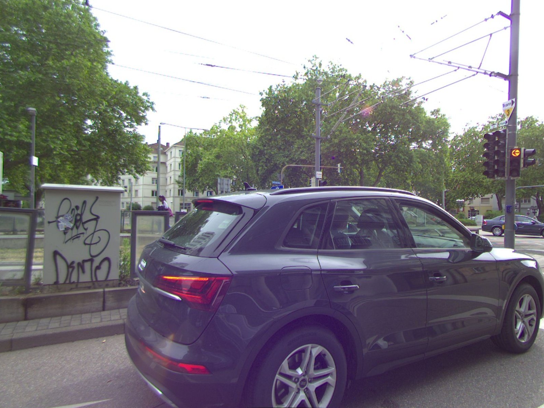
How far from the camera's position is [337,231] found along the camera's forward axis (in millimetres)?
3868

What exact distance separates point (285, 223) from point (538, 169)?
75035mm

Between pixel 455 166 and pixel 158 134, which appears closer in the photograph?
pixel 158 134

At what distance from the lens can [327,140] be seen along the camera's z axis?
37.5m

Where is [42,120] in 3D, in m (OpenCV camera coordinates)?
(-16.75, -5.87, 25.32)

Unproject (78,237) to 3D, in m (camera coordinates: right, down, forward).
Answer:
(-2.35, 0.39, 4.19)

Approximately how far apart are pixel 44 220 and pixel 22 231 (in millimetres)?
231

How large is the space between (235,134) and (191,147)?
1575 centimetres

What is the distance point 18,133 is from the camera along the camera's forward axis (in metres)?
23.1

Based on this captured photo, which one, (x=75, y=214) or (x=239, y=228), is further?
(x=75, y=214)

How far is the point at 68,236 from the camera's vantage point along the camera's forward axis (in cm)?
417

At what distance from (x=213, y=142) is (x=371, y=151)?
35533 millimetres

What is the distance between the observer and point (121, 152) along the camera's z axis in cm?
3155

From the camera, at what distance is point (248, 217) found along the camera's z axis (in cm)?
224

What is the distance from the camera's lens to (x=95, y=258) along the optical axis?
4271mm

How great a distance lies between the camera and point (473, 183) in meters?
70.6

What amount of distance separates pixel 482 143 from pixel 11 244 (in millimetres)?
14929

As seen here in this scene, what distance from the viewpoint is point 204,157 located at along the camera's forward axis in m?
54.4

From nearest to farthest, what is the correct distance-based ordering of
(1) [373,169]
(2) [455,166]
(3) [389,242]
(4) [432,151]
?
1. (3) [389,242]
2. (4) [432,151]
3. (1) [373,169]
4. (2) [455,166]

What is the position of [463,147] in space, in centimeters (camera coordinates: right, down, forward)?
(4261, -1206, 7242)

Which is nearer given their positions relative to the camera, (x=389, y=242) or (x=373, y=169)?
(x=389, y=242)

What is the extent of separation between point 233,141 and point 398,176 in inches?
1043

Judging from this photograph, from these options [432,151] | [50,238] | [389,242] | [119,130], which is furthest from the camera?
[432,151]
